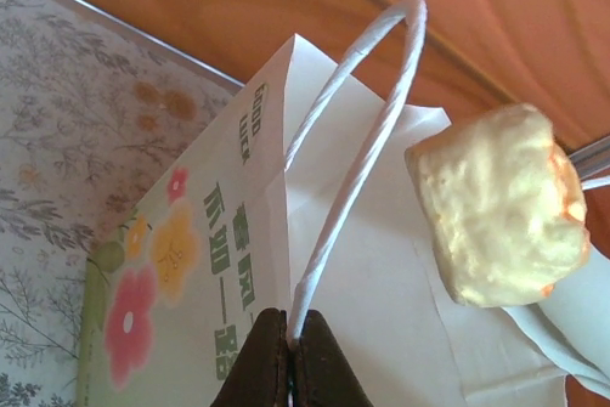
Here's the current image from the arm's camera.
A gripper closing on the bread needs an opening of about 4.2 centimeters.
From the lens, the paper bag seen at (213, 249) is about 20.4 centimeters away.
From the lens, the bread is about 13.3 centimeters away.
